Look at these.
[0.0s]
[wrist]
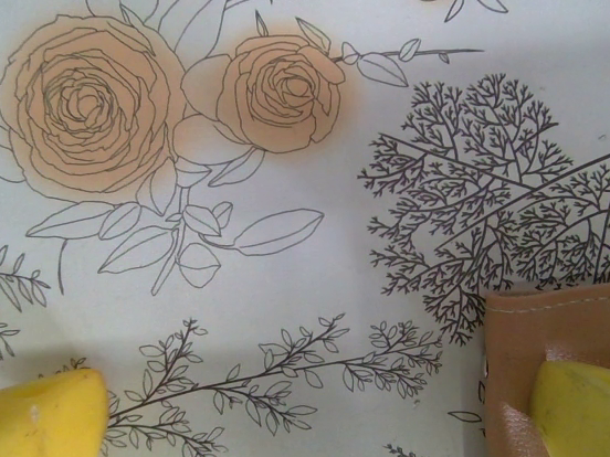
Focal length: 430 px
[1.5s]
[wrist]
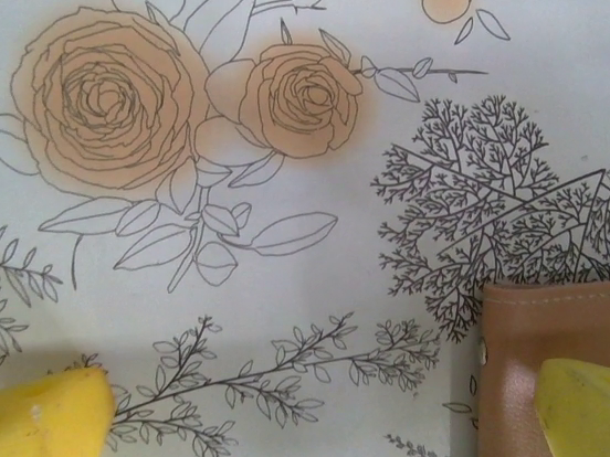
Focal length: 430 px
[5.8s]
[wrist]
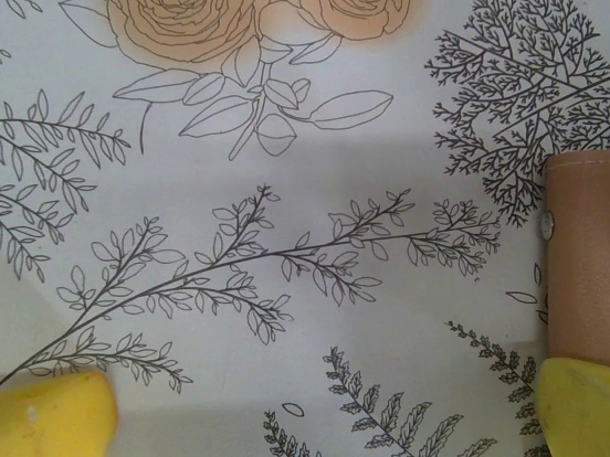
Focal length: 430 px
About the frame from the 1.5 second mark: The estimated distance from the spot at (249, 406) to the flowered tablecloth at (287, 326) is 2.0 cm.
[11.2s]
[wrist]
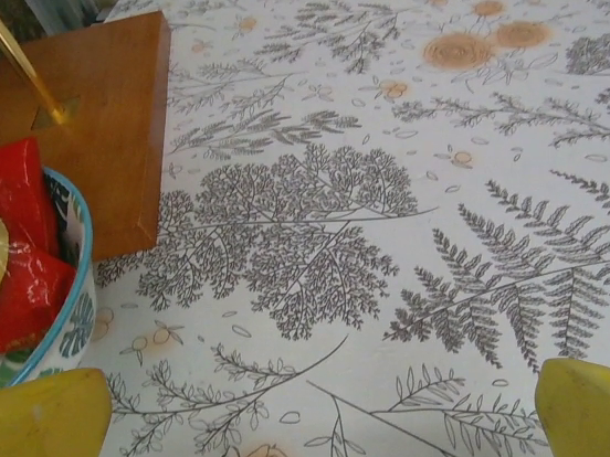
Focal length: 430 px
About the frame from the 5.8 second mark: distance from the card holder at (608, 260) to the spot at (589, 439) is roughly 3.7 cm
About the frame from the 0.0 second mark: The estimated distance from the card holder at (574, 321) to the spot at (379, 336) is 4.2 cm.
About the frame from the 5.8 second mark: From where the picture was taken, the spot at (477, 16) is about 10.6 cm away.
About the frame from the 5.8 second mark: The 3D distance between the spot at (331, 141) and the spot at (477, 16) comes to 5.0 cm.
